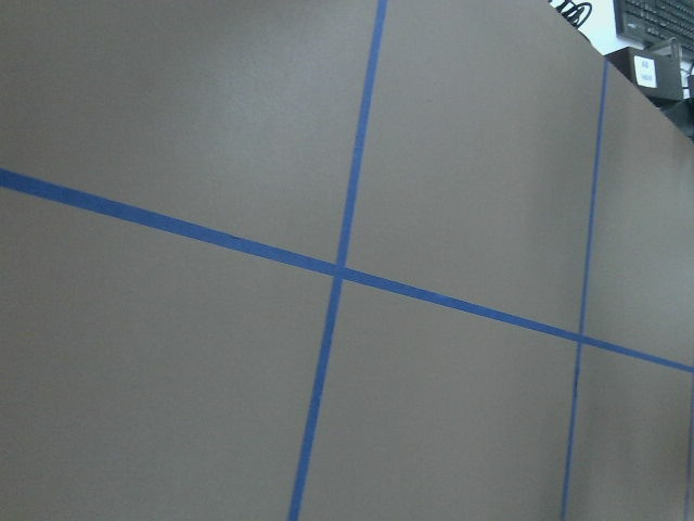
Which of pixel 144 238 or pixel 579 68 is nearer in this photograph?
pixel 144 238

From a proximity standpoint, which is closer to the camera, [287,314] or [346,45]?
[287,314]

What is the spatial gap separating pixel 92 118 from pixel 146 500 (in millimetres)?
241

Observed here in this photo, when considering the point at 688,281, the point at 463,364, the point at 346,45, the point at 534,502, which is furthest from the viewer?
the point at 688,281

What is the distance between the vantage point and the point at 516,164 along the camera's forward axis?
0.575 m

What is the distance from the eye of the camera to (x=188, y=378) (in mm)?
338

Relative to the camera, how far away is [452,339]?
0.498 meters

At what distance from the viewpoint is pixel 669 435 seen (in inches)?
31.57

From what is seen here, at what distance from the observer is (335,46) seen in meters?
0.424

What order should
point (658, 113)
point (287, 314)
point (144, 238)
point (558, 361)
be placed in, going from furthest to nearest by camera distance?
point (658, 113)
point (558, 361)
point (287, 314)
point (144, 238)

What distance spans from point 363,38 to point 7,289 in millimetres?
337

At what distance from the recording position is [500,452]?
538 millimetres

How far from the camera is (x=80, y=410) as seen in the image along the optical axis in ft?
0.978

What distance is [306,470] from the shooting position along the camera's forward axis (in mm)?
390

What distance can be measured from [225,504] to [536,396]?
38.2 cm

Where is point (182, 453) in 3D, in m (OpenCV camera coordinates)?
(-0.109, 0.126, 0.333)

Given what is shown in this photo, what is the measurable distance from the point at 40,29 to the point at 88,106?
4.8cm

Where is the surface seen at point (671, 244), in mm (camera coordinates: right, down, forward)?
(538, -30, 833)

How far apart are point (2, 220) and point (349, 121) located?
26.5cm

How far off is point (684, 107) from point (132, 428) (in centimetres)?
120.3

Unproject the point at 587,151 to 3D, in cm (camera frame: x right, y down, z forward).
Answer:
(32.1, -14.9, 67.3)

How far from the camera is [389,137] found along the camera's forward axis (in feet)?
1.501

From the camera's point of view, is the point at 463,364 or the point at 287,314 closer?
the point at 287,314
